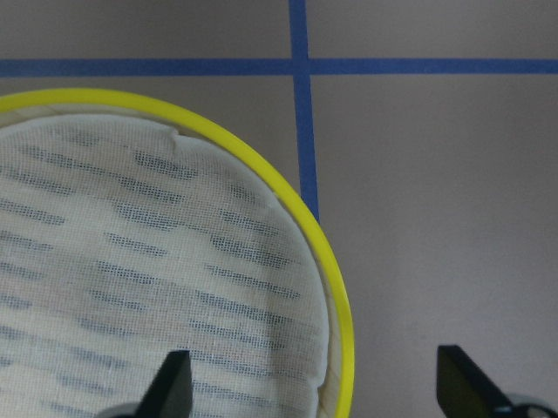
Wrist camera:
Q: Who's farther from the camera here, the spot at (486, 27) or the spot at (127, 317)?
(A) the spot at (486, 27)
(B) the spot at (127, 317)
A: A
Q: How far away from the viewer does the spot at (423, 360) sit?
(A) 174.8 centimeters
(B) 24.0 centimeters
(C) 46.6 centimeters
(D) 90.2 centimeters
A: B
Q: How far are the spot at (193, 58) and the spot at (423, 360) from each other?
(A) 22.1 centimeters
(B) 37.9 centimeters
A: A
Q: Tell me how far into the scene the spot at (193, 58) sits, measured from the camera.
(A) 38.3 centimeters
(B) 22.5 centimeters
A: B
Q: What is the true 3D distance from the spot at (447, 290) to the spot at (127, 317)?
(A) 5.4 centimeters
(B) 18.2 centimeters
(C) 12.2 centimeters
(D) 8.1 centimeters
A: B
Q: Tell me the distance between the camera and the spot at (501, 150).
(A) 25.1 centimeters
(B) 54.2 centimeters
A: A
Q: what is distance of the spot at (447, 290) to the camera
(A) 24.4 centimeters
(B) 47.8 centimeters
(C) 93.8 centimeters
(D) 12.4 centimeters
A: A
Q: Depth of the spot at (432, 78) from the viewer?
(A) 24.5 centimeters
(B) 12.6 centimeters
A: A
